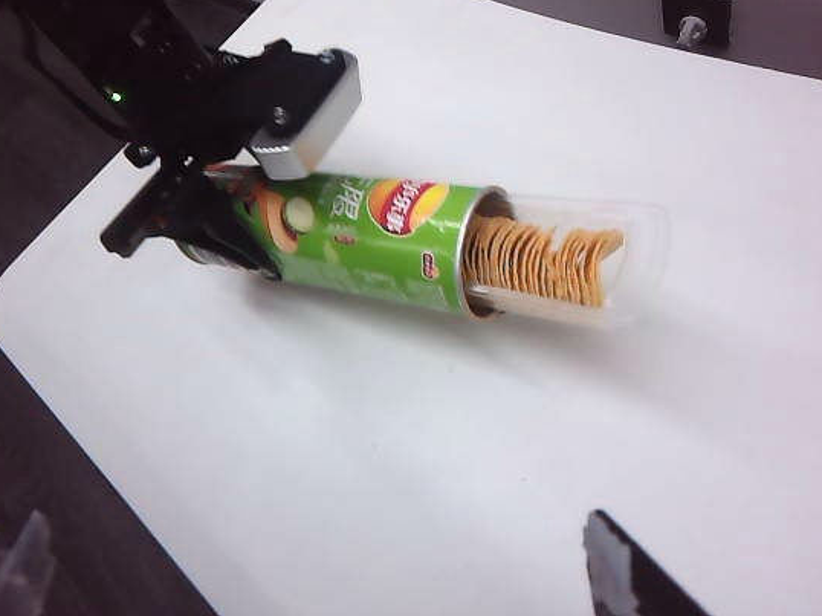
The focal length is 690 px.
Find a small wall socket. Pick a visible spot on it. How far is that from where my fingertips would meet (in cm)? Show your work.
Where the fingertips would meet: at (315, 519), depth ~ 9.6 cm
Small wall socket: at (692, 12), depth ~ 89.6 cm
Forward = object depth - fingertip depth = 89.6 - 9.6 = 80.0 cm
Right of the fingertips ~ 41.0 cm
Down from the fingertips ~ -33.9 cm
Total distance = sqrt(forward**2 + right**2 + down**2) = sqrt(80.0**2 + 41.0**2 + (-33.9)**2) = 96.1 cm
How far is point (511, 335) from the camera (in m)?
0.397
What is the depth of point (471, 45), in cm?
54.0
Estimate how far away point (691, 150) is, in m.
0.423
